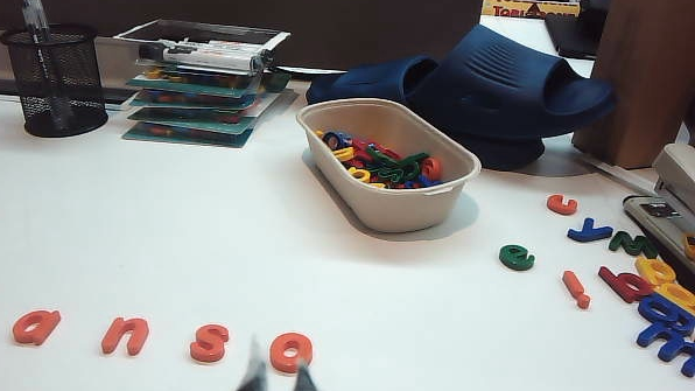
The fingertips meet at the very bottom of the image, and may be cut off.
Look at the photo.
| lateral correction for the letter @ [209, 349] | left |
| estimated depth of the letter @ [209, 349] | 305 mm |
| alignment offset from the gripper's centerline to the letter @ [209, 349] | left: 62 mm, down: 166 mm |
